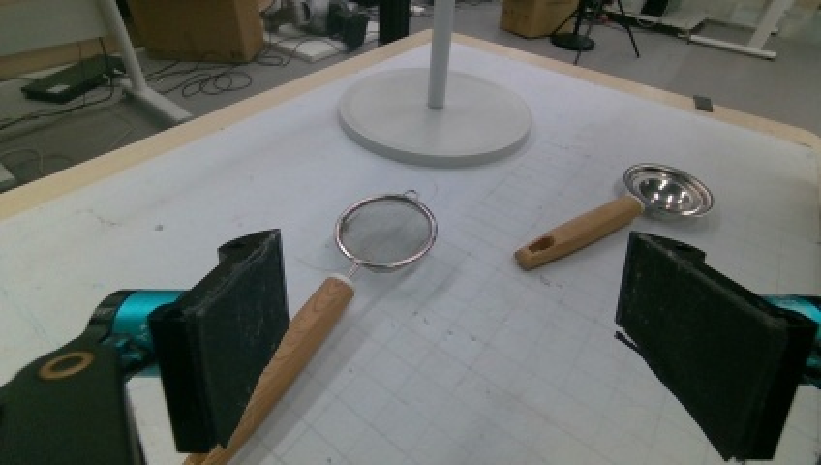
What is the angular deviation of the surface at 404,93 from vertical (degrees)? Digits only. 89
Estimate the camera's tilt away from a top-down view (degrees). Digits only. 48
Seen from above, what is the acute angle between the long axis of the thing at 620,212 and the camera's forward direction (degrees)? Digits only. 57
